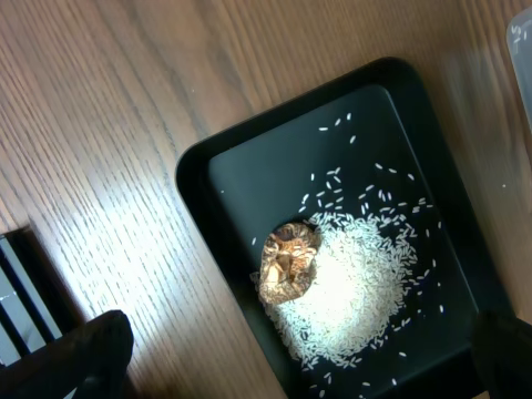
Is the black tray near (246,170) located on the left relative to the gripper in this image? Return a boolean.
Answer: true
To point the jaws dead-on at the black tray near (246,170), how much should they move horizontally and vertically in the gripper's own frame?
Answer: left by 4.3cm / down by 3.2cm
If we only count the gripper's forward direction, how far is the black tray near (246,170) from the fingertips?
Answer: 19.5cm
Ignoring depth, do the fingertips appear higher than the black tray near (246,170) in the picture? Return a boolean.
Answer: false
